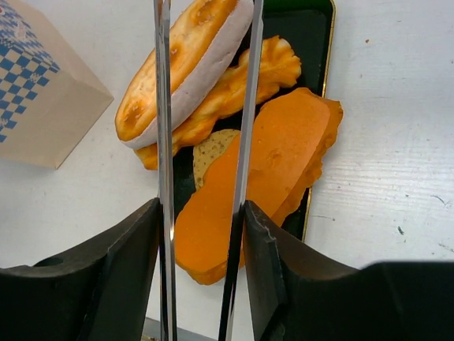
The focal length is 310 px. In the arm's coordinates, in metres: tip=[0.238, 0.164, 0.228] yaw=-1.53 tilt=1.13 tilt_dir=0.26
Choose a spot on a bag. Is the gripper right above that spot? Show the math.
Bag: at (33, 98)
Going straight down, the gripper lands at: (290, 224)
Error right in the picture ≈ -0.292 m
Error up in the picture ≈ 0.154 m
Picture right, in the arm's axes = (cos(yaw), sin(yaw)) = (cos(-1.53), sin(-1.53)) = (0.041, -0.999)
Picture up, in the arm's axes = (-sin(yaw), cos(yaw)) = (0.999, 0.041)
Move = error right * picture right + error up * picture up = -0.292 * (0.041, -0.999) + 0.154 * (0.999, 0.041) = (0.142, 0.298) m
Target = tip + move = (0.238, 0.164) + (0.142, 0.298) = (0.380, 0.462) m
Length of the move = sqrt(0.142^2 + 0.298^2) = 0.330 m
Lined up (within 0.02 m)? 0.330 >= 0.02, so no
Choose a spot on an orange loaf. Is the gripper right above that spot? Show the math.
Orange loaf: at (294, 125)
Going straight down, the gripper lands at: (290, 224)
Error right in the picture ≈ 0.020 m
Error up in the picture ≈ 0.089 m
Picture right, in the arm's axes = (cos(yaw), sin(yaw)) = (cos(-1.53), sin(-1.53)) = (0.041, -0.999)
Picture up, in the arm's axes = (-sin(yaw), cos(yaw)) = (0.999, 0.041)
Move = error right * picture right + error up * picture up = 0.020 * (0.041, -0.999) + 0.089 * (0.999, 0.041) = (0.090, -0.016) m
Target = tip + move = (0.238, 0.164) + (0.090, -0.016) = (0.328, 0.148) m
Length of the move = sqrt(0.090^2 + (-0.016)^2) = 0.091 m
Lined up (within 0.02 m)? 0.091 >= 0.02, so no
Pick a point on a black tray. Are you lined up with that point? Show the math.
Black tray: at (301, 16)
Going straight down, the gripper lands at: (290, 224)
Error right in the picture ≈ 0.026 m
Error up in the picture ≈ 0.244 m
Picture right, in the arm's axes = (cos(yaw), sin(yaw)) = (cos(-1.53), sin(-1.53)) = (0.041, -0.999)
Picture up, in the arm's axes = (-sin(yaw), cos(yaw)) = (0.999, 0.041)
Move = error right * picture right + error up * picture up = 0.026 * (0.041, -0.999) + 0.244 * (0.999, 0.041) = (0.245, -0.016) m
Target = tip + move = (0.238, 0.164) + (0.245, -0.016) = (0.483, 0.148) m
Length of the move = sqrt(0.245^2 + (-0.016)^2) = 0.246 m
Lined up (within 0.02 m)? 0.246 >= 0.02, so no
